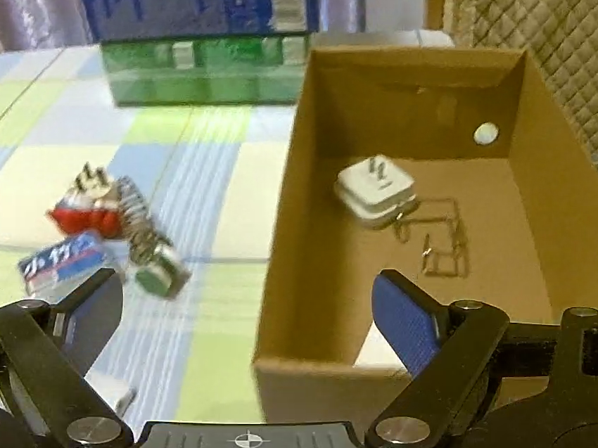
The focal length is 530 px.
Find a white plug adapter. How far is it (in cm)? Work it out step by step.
Location: (376, 189)
Edges: (358, 162), (398, 220)
Size in the image = sqrt((398 - 358)**2 + (220 - 162)**2) = 70 px
Actual size ~ 6.6 cm
Depth = focal length * actual size / size in the image = 530 * 6.6 / 70 = 50.0 cm
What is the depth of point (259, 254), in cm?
45.9
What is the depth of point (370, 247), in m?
0.447
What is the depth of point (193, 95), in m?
0.654
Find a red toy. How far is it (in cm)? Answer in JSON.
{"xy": [84, 219], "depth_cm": 47.3}
